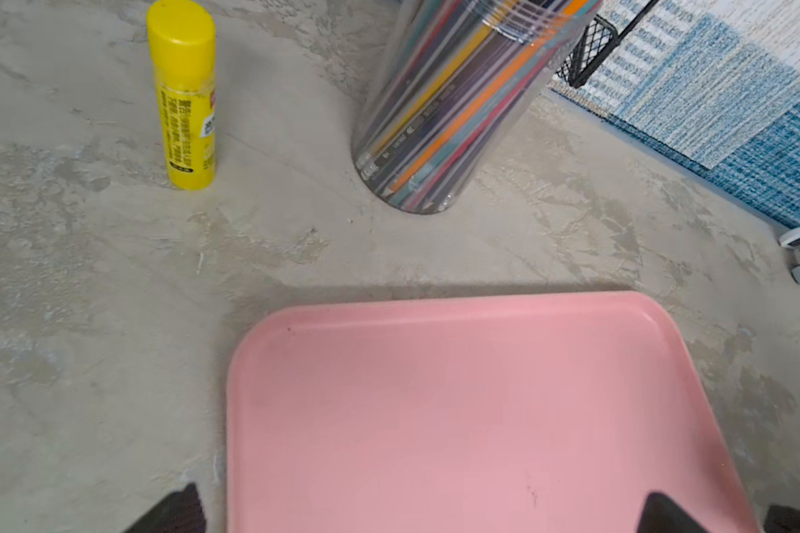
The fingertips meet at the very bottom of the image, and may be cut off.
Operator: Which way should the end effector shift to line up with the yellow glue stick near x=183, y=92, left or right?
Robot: Easy: left.
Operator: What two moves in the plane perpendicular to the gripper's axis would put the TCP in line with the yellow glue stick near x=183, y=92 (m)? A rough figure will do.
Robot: Go 0.10 metres left and 0.06 metres up.
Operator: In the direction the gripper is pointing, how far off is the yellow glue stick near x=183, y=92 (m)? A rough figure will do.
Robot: It's 0.14 metres.
